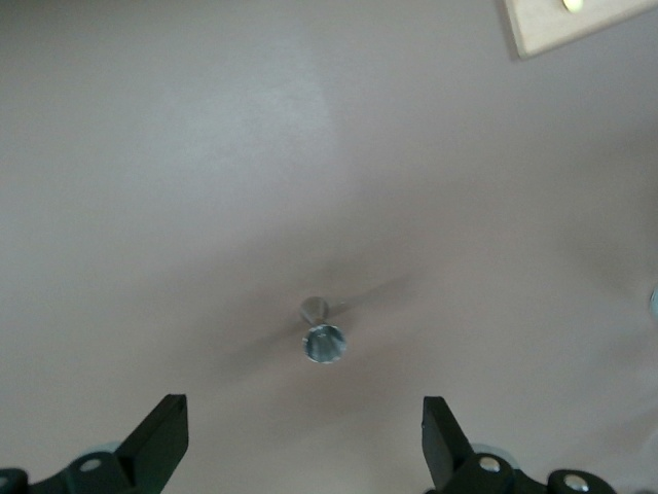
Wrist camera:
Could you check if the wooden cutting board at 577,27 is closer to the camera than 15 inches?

no

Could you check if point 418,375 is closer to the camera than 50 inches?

yes

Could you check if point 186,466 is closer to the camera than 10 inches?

no

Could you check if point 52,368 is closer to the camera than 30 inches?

yes

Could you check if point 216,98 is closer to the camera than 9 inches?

no

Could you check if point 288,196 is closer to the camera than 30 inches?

yes

